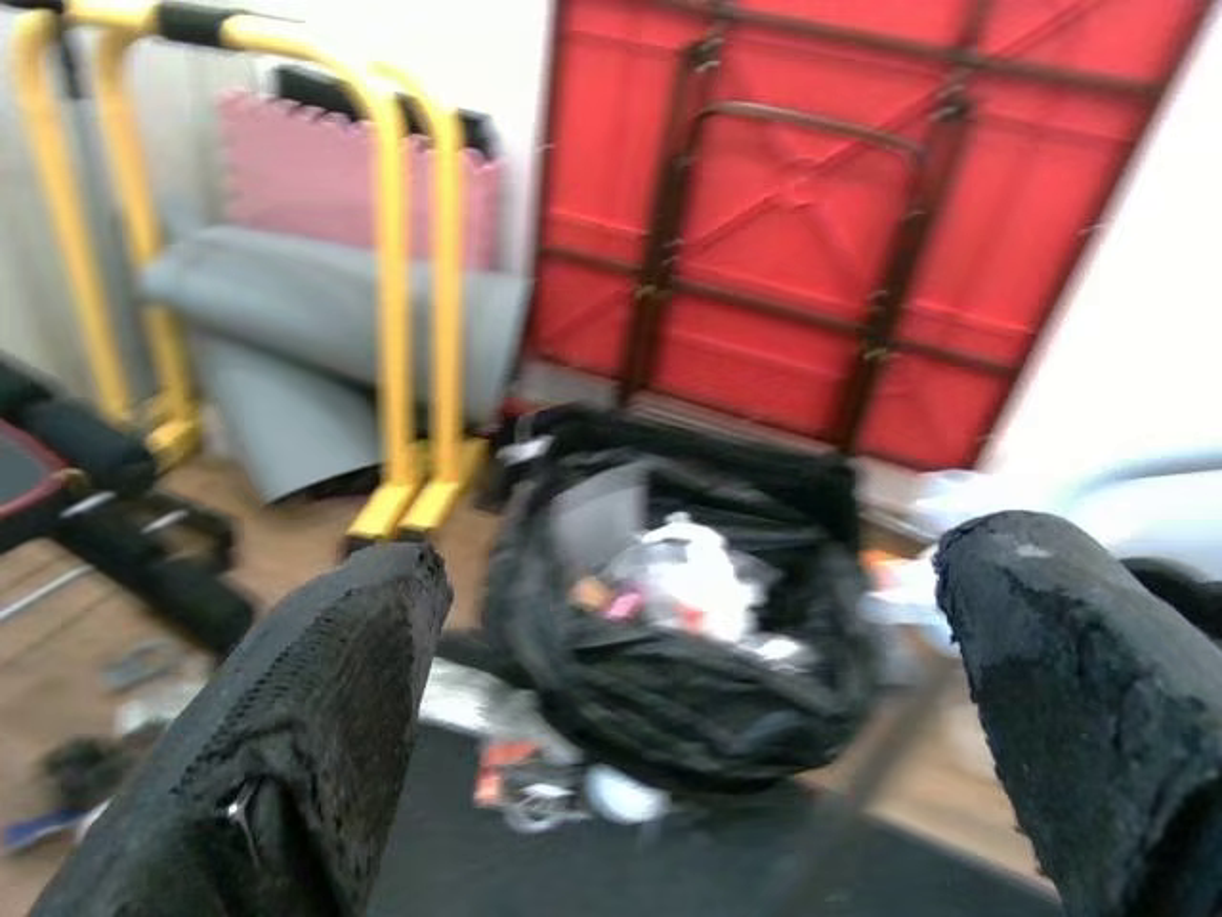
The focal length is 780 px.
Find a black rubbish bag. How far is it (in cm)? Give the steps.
Location: (676, 707)
Endpoints: (490, 573), (871, 644)
Size in the image = sqrt((871 - 490)^2 + (644 - 573)^2) = 388 px
Physical size: about 46.5 cm
Depth = focal length * physical size / size in the image = 780 * 46.5 / 388 = 93.5 cm
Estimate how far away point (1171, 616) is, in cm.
7.0
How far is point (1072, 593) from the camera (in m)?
0.074
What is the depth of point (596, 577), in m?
1.072
